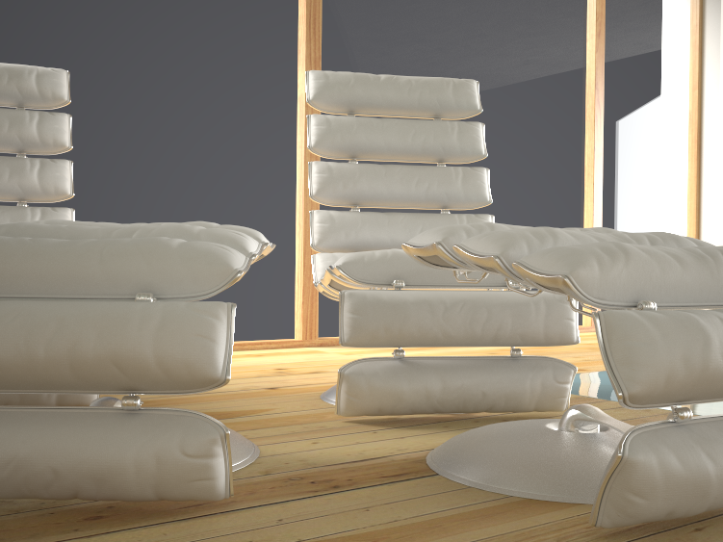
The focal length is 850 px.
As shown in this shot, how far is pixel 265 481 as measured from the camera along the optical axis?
4.60 ft

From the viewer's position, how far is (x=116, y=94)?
3.25m

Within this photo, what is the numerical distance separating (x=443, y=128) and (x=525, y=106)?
1.98 m

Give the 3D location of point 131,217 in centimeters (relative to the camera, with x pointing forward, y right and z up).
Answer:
(328, -88, 21)

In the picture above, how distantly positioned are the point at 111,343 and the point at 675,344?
29.8 inches

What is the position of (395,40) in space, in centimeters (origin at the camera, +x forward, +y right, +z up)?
(398, 16, 107)

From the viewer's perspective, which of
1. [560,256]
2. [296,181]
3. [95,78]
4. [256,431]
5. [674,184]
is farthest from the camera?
[674,184]

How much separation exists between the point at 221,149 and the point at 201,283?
89.3 inches

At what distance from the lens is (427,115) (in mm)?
2735

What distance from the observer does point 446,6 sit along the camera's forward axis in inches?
164

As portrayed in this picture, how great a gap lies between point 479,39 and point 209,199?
170cm

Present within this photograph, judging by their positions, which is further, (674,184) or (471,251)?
(674,184)

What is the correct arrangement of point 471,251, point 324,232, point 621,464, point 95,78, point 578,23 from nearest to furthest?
1. point 621,464
2. point 471,251
3. point 324,232
4. point 95,78
5. point 578,23

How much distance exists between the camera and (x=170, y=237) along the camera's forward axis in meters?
1.48

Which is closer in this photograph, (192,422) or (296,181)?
(192,422)

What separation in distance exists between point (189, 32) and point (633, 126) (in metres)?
2.78

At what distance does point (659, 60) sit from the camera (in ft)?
16.8

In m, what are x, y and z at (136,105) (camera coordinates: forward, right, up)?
(3.29, -0.86, 0.63)

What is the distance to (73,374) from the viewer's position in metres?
1.20

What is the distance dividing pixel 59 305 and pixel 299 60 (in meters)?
2.66

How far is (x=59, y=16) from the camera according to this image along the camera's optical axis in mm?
3126

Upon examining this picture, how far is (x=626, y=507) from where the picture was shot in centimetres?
109

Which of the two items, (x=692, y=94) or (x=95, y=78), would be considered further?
(x=692, y=94)
